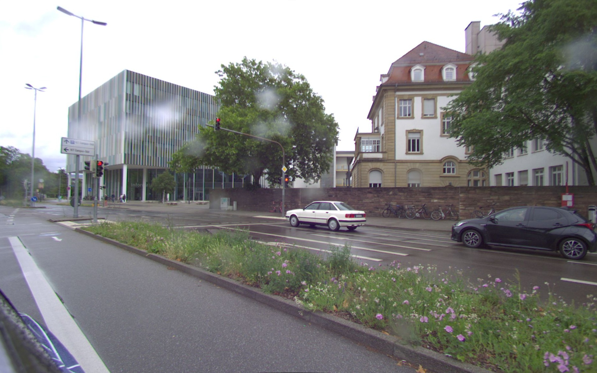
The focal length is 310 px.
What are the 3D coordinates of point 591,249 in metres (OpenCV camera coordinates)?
(8.01, 1.68, 8.34)

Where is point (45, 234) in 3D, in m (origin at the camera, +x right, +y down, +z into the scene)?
(-9.75, 1.88, 12.20)

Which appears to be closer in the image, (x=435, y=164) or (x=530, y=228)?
(x=530, y=228)

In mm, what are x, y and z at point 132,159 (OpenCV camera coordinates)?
(-35082, -5474, 67517)

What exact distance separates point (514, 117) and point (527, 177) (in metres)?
15.9

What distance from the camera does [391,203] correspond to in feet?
76.6

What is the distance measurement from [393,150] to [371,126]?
15314mm

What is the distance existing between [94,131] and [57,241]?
82435 mm

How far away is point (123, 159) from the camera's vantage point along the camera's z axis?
6621 cm

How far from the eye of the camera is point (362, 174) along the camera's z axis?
38663 mm

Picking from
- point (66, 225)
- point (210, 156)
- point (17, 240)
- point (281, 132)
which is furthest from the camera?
point (210, 156)

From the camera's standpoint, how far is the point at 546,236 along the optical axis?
9.02 metres

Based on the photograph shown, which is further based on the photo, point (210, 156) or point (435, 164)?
point (435, 164)

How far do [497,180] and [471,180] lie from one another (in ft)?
8.71

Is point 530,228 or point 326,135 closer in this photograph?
point 530,228

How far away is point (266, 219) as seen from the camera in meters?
24.9

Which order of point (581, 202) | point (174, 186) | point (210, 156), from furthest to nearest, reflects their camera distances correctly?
point (174, 186) > point (210, 156) > point (581, 202)

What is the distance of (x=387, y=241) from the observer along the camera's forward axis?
39.5 ft

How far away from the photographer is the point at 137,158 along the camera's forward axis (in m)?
68.5

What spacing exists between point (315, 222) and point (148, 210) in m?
32.3

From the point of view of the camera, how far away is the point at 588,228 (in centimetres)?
840

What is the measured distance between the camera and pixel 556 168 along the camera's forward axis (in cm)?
2626

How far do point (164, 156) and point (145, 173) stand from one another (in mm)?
8585
